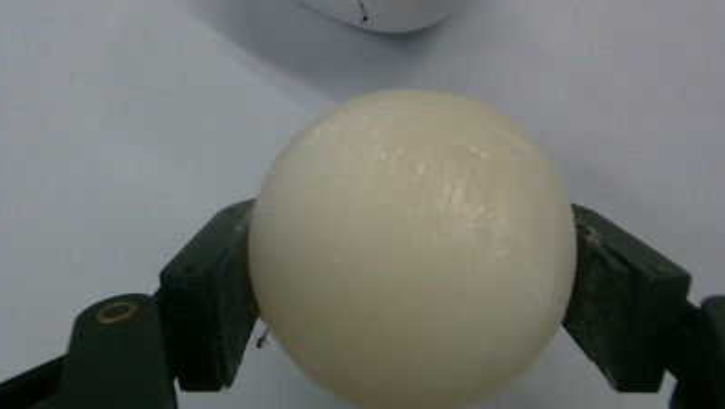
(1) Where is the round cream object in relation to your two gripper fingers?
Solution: Between the two fingers
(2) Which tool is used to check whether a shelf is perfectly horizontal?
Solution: A spirit level
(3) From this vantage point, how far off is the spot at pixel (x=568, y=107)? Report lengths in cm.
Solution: ~15.5 centimetres
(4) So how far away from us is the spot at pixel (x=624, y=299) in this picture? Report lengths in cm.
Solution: ~6.8 centimetres
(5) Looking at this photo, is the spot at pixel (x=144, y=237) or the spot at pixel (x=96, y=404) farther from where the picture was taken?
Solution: The spot at pixel (x=144, y=237)
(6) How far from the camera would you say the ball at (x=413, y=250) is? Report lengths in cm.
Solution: ~6.9 centimetres
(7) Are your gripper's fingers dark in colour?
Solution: Yes, your gripper's fingers are dark.
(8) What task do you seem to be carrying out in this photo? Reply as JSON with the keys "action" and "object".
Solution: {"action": "gripping", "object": "cream-coloured ball"}
